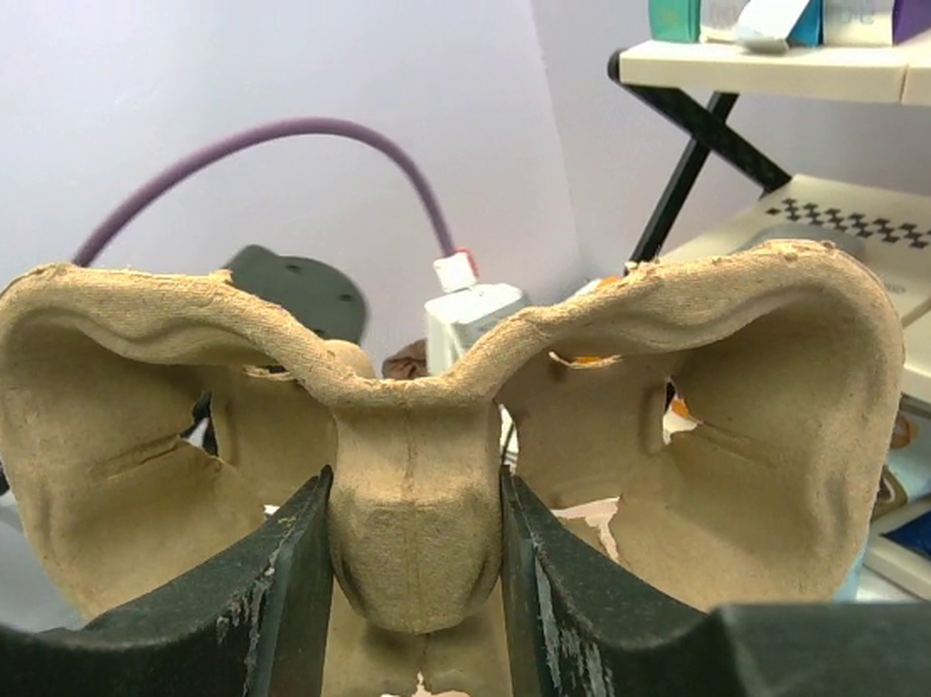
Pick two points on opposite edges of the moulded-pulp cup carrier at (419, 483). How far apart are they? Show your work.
True size ≈ 19.9 cm
Edges: (15, 497), (881, 468)
Size in pixels = √((881 − 15)² + (497 − 468)²) = 866 px
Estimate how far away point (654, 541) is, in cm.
18.2
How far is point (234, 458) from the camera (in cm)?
18.6
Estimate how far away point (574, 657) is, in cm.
6.1
